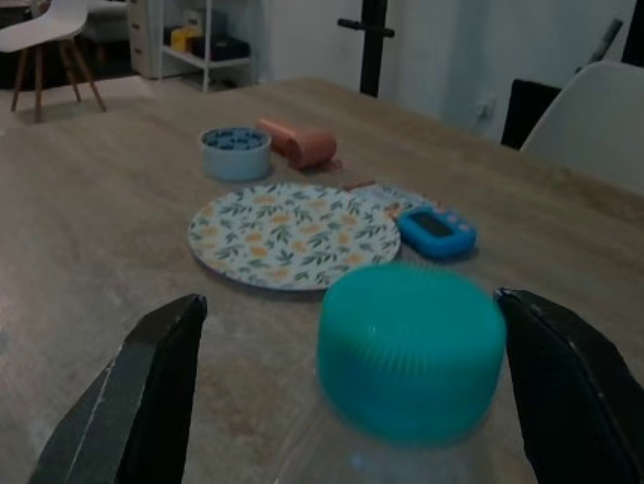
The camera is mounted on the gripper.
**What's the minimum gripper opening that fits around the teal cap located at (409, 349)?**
around 1.1 inches

